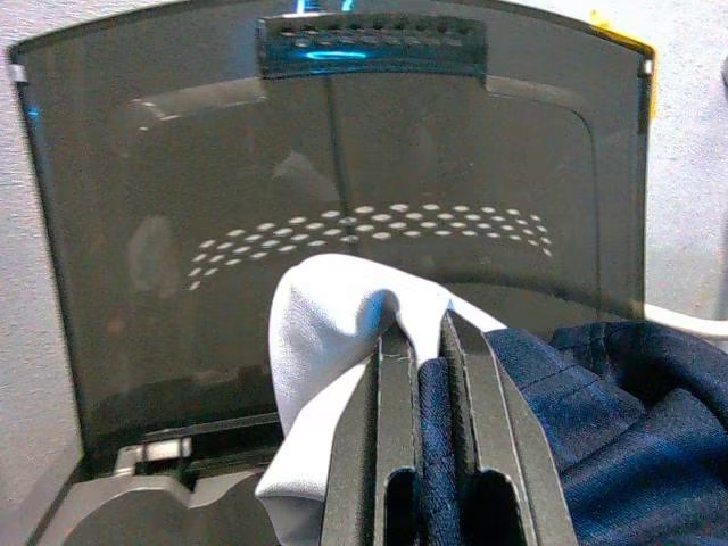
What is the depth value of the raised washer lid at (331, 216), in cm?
That's 31.7 cm.

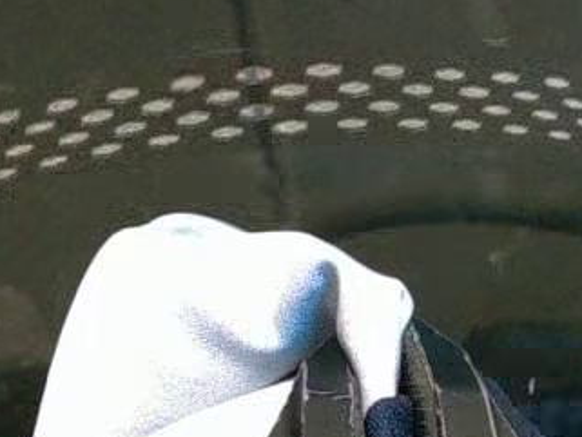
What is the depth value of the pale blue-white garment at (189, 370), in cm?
That's 10.6 cm.

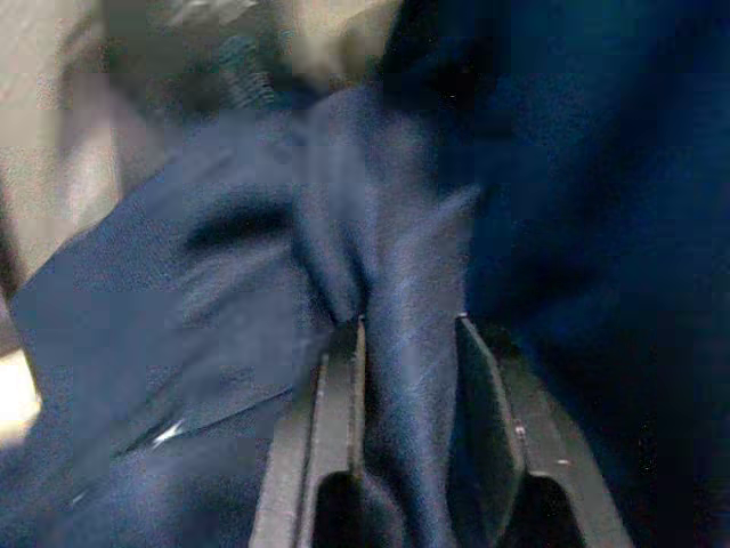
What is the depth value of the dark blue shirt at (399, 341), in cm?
That's 9.3 cm.

